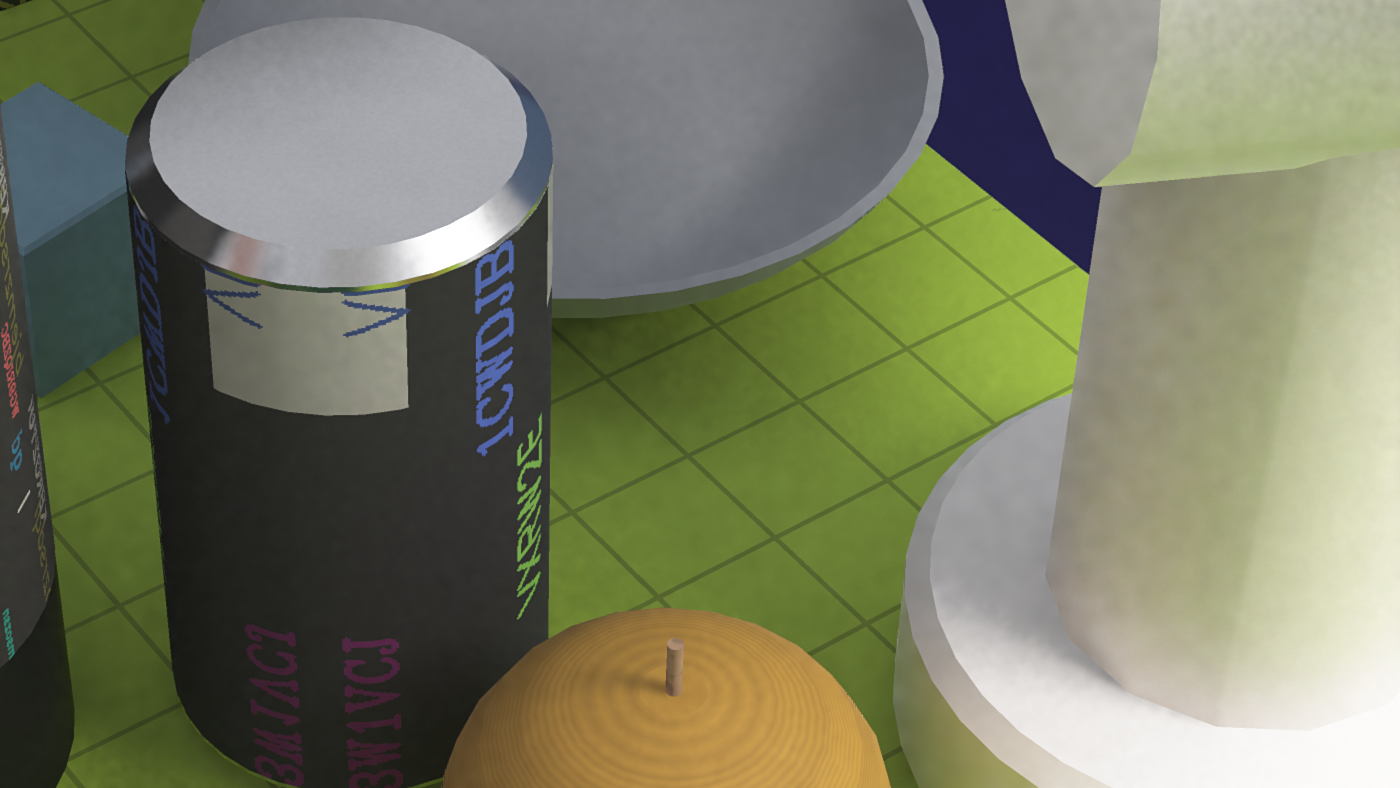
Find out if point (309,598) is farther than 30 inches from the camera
Nope.
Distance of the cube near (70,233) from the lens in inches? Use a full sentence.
In camera coordinates, the cube near (70,233) has a depth of 26 inches.
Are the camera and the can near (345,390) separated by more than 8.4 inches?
Yep.
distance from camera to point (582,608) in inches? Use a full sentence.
Point (582,608) lies at roughly 25 inches from the camera.
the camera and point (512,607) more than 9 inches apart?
Yep.
